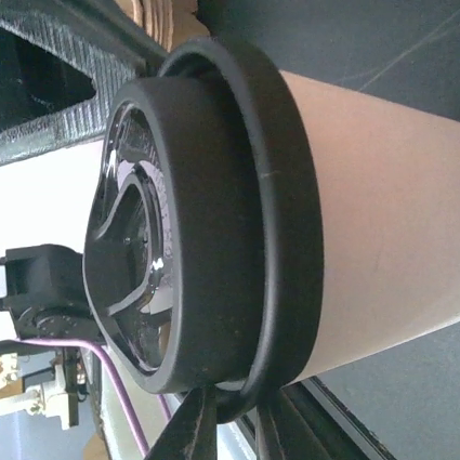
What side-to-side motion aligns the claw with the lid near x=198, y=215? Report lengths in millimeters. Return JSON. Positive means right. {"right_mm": -7}
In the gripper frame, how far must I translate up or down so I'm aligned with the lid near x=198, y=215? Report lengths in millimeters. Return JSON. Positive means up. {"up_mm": 49}
